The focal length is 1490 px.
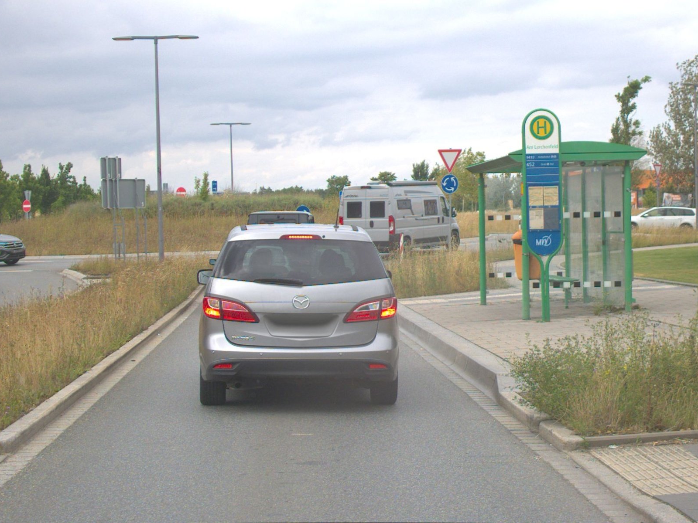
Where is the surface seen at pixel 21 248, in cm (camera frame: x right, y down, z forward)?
(-1132, -46, 5174)

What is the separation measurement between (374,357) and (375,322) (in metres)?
0.31

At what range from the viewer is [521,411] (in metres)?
12.6

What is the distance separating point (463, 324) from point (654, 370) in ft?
36.5

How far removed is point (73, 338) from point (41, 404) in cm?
464

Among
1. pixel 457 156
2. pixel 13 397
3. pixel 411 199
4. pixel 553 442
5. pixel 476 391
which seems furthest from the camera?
pixel 411 199

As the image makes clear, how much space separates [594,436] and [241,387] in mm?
3358

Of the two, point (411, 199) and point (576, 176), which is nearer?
point (576, 176)

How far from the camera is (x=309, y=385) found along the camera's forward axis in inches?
501

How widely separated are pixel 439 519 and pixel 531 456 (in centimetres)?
247

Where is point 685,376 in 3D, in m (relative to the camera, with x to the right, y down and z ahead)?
(2.43, 0.83, 10.82)

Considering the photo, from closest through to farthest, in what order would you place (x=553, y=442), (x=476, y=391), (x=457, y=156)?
(x=553, y=442), (x=476, y=391), (x=457, y=156)

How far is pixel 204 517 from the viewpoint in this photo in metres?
8.11

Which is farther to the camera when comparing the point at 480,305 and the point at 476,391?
the point at 480,305

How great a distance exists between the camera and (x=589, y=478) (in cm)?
933

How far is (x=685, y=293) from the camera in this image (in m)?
26.6

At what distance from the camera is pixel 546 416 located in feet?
38.5

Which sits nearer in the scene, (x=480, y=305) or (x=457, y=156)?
(x=480, y=305)

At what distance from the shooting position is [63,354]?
1578cm

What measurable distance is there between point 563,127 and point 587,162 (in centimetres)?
82

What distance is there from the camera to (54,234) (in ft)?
199

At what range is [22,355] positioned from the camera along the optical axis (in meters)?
15.0

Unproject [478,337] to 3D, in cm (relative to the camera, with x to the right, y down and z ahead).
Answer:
(165, 98, 1914)
